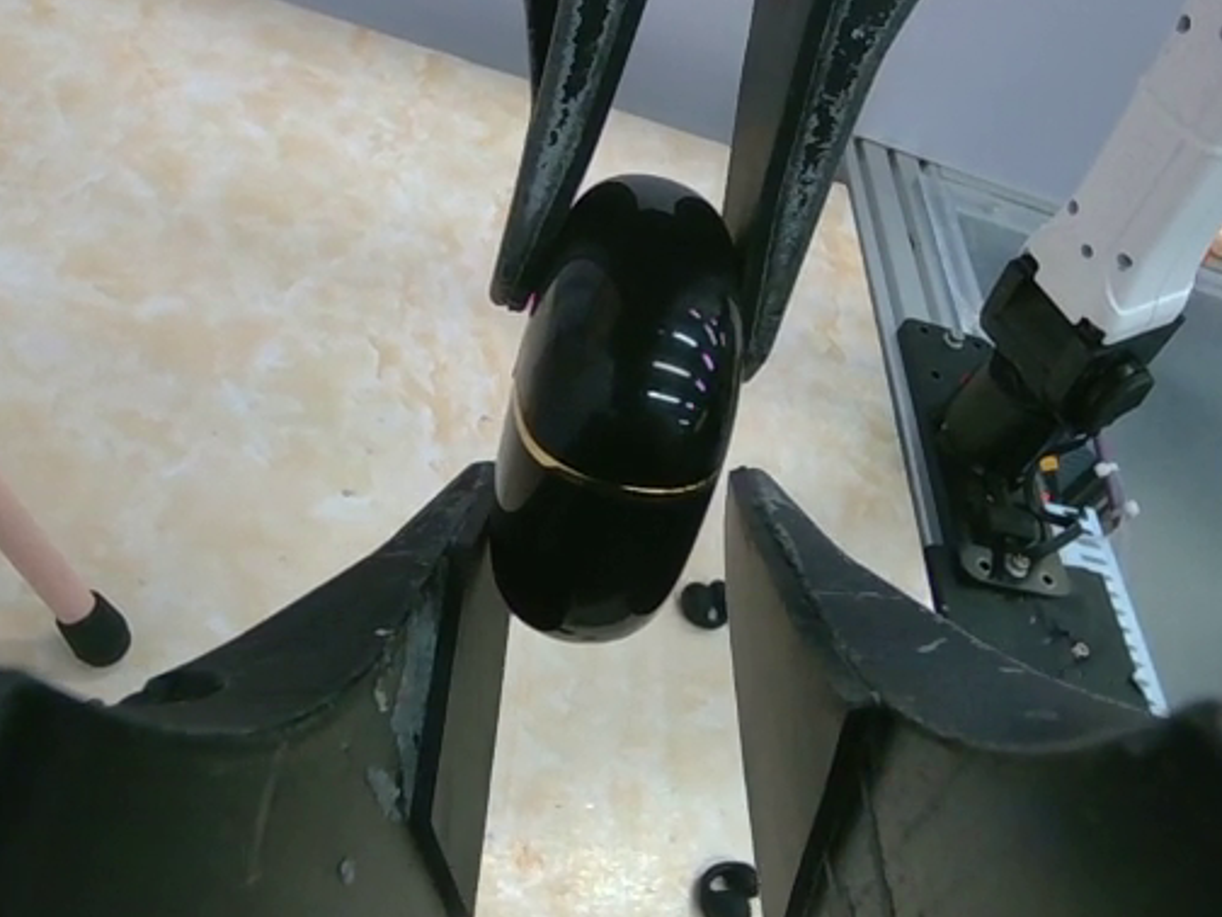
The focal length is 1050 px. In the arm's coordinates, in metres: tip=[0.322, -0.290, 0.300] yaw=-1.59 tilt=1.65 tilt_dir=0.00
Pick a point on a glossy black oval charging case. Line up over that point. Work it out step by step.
Glossy black oval charging case: at (614, 423)
Spot straight below the gripper: (611, 495)
Error right in the image: about -0.012 m
Error up in the image: about -0.023 m, after correcting for the viewing angle (in raw pixels, the point is above the landing spot)
Image right, in the arm's axes = (cos(yaw), sin(yaw)) = (cos(-1.59), sin(-1.59)) = (-0.019, -1.000)
Image up, in the arm's axes = (-sin(yaw), cos(yaw)) = (1.000, -0.019)
Move = error right * image right + error up * image up = -0.012 * (-0.019, -1.000) + (-0.023) * (1.000, -0.019) = (-0.023, 0.012) m
Goal = tip + move = (0.322, -0.290) + (-0.023, 0.012) = (0.299, -0.278) m
Distance to move = sqrt((-0.023)^2 + 0.012^2) = 0.026 m
Lined up already (within 0.02 m)? 0.026 >= 0.02, so no
